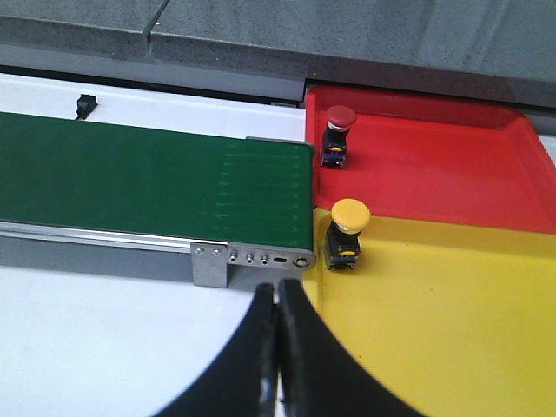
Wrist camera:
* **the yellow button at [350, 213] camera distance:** 41.0 cm
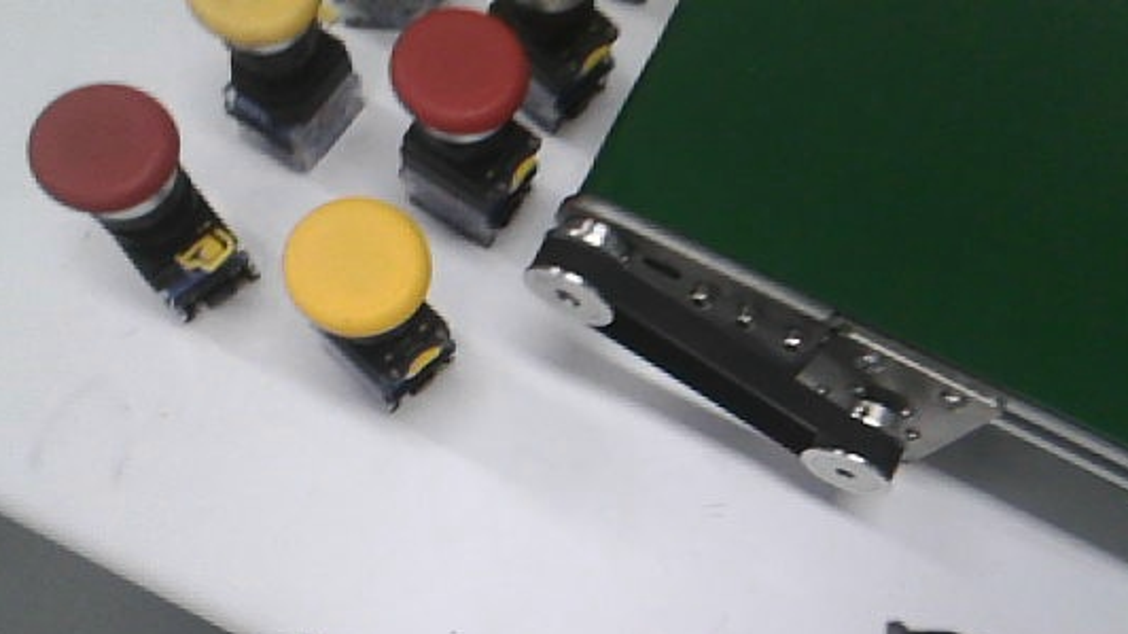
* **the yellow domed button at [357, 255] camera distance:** 26.9 cm
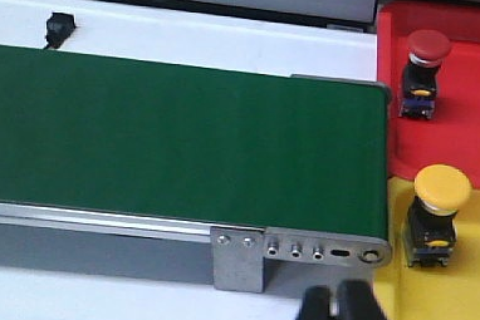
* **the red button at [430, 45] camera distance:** 51.7 cm
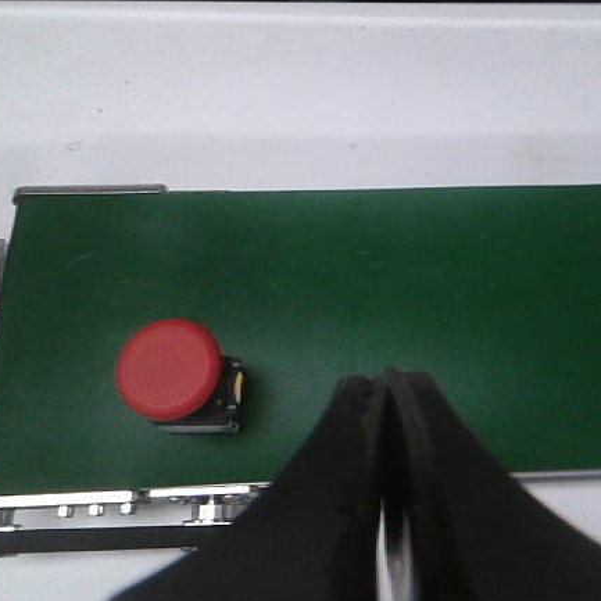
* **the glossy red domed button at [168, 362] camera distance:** 27.3 cm
